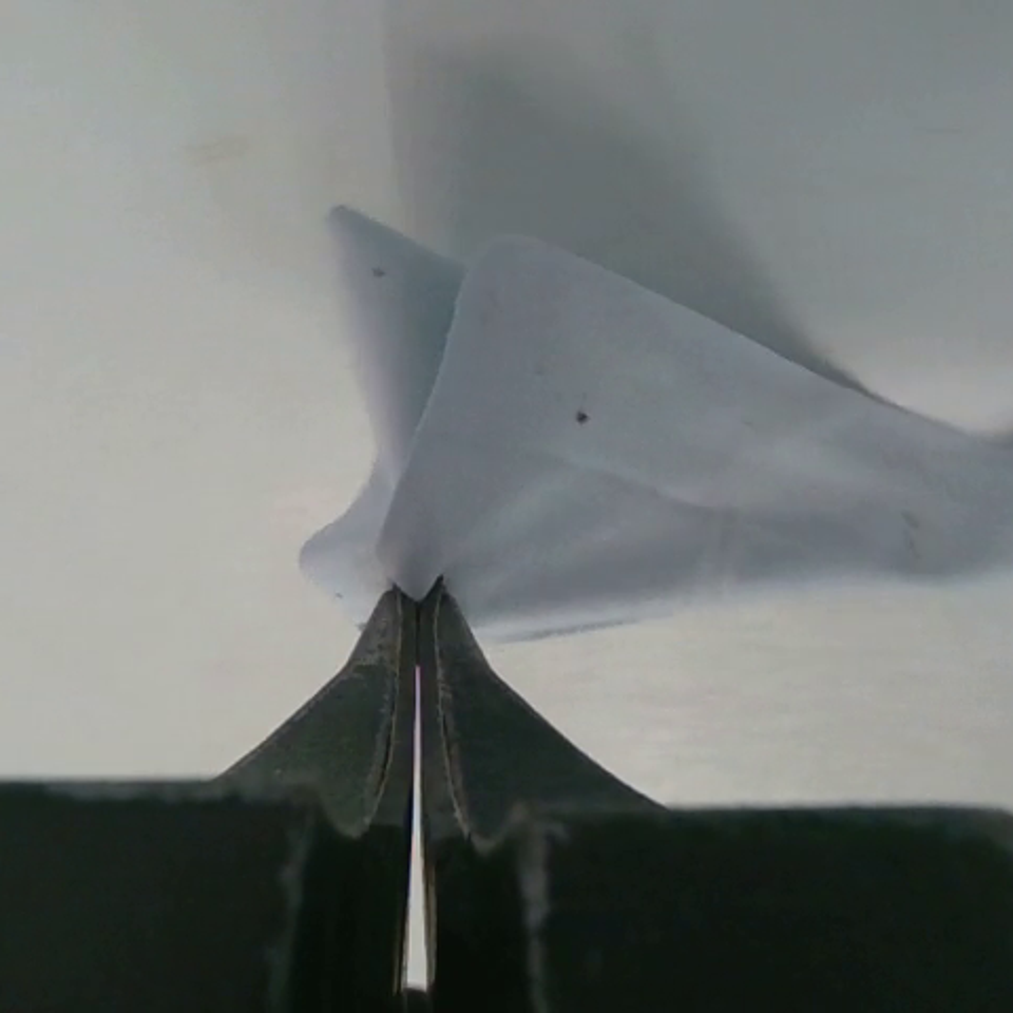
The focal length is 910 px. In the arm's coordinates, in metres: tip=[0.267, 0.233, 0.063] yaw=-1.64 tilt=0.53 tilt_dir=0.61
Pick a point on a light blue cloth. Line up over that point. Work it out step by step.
Light blue cloth: pixel (676, 475)
Spot straight below the gripper: (498, 489)
Error right in the picture ≈ 0.035 m
Error up in the picture ≈ 0.007 m
Picture right, in the arm's axes = (cos(yaw), sin(yaw)) = (cos(-1.64), sin(-1.64)) = (-0.069, -0.998)
Picture up, in the arm's axes = (-sin(yaw), cos(yaw)) = (0.998, -0.069)
Move = error right × picture right + error up × picture up = 0.035 × (-0.069, -0.998) + 0.007 × (0.998, -0.069) = (0.005, -0.035) m
Goal = tip + move = (0.267, 0.233) + (0.005, -0.035) = (0.272, 0.198) m
Length of the move = √(0.005² + (-0.035)²) = 0.035 m
Lined up before moving (within 0.02 m)? 0.035 ≥ 0.02, so no
